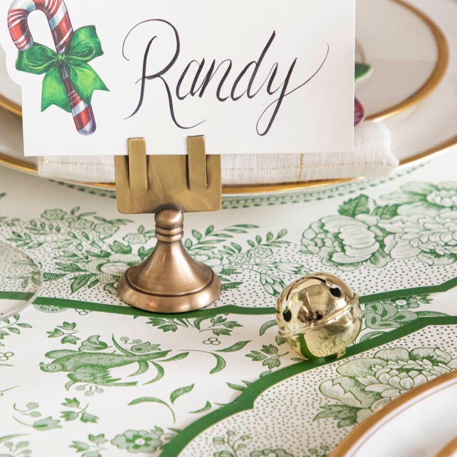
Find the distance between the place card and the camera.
47 centimetres
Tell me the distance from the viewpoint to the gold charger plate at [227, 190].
52 centimetres
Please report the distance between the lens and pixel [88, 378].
47 centimetres
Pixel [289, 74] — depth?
47 centimetres
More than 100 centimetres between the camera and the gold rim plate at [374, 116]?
No
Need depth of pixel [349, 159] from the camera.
52 centimetres
